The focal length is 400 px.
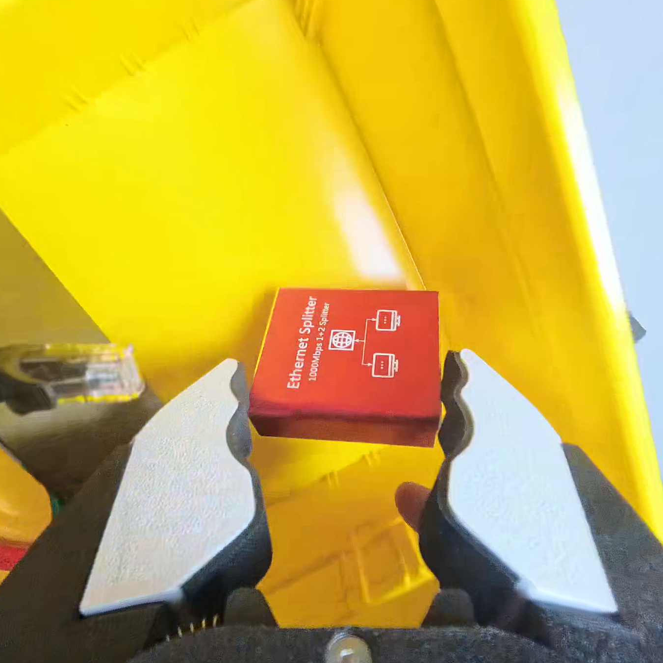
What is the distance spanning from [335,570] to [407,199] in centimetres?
14.8

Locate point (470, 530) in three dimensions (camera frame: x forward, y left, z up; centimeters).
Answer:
(6.4, -2.5, -3.5)

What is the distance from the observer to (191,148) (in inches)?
6.50

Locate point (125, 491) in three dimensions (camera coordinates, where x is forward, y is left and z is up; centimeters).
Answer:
(7.6, 4.0, -3.2)

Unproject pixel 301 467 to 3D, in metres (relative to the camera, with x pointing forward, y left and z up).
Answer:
(0.199, 0.015, -0.072)

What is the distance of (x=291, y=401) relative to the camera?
127 mm

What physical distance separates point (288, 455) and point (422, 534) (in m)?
0.13

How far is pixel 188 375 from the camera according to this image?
0.603 feet

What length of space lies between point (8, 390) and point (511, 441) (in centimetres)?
11.1

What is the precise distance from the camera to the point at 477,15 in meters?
0.08

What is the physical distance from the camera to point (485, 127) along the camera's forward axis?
0.309ft

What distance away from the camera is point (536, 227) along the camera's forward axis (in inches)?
3.64

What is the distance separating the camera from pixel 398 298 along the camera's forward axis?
0.15 m

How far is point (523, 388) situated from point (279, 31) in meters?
0.15

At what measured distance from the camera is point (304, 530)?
17.4cm

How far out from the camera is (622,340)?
0.09 metres

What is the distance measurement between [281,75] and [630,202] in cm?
16.1
